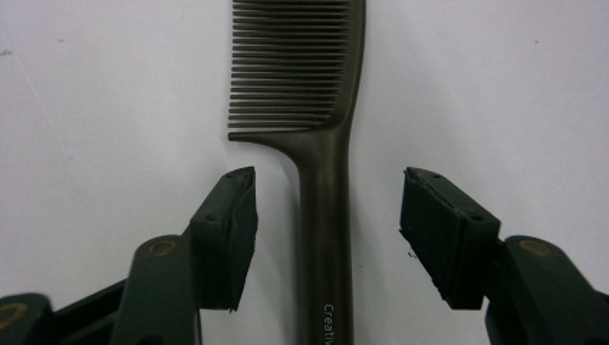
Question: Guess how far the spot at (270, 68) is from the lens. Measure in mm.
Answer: approximately 120 mm

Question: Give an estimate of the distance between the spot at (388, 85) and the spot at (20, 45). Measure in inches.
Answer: approximately 5.5 in

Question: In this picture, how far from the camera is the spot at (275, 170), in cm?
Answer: approximately 12.5 cm

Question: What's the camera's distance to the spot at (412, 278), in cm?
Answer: approximately 13.4 cm

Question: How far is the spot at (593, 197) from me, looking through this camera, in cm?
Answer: approximately 14.7 cm

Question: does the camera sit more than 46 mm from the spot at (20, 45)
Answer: yes

